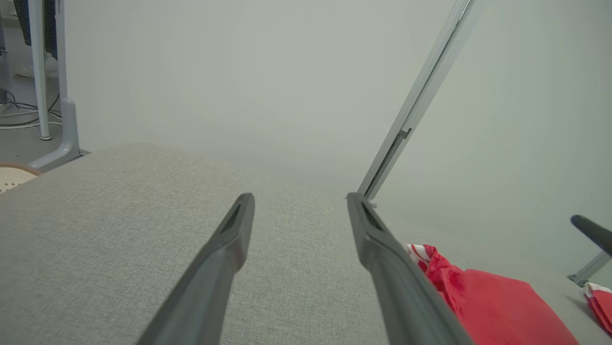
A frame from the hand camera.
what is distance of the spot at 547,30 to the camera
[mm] It's 544 millimetres away.
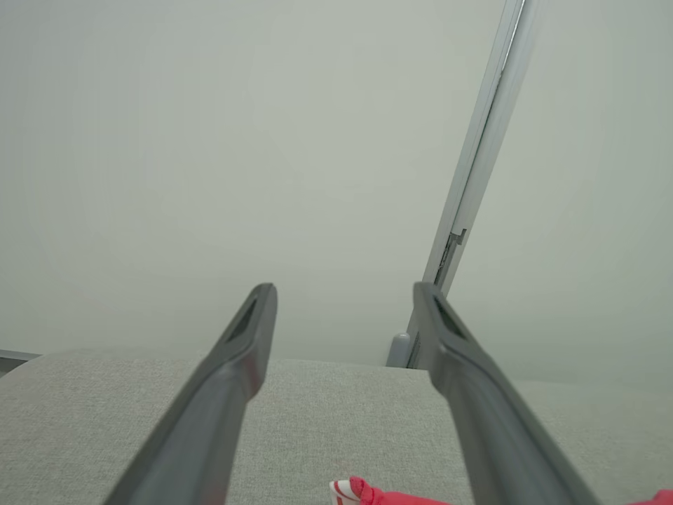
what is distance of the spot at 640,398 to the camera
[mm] It's 477 millimetres away.
